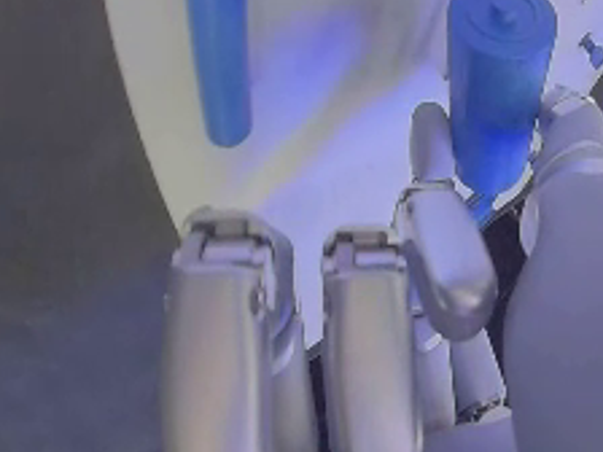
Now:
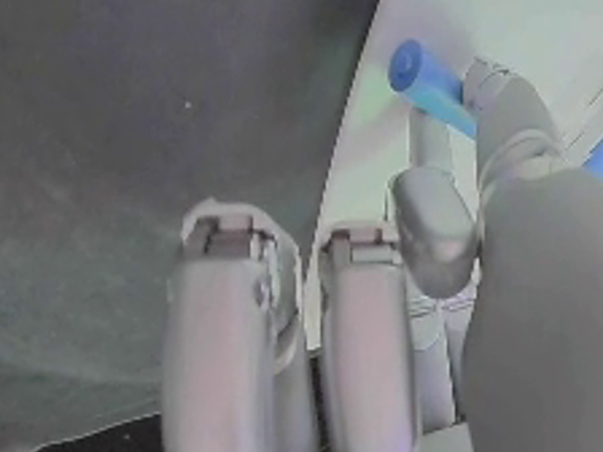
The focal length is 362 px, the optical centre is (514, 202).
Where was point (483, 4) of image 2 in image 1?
out of view
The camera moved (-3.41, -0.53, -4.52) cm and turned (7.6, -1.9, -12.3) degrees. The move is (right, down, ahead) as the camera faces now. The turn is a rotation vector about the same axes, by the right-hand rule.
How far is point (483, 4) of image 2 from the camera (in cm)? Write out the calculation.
Same point in image 1: out of view, so can't triangulate
Depth: about 10.9 cm
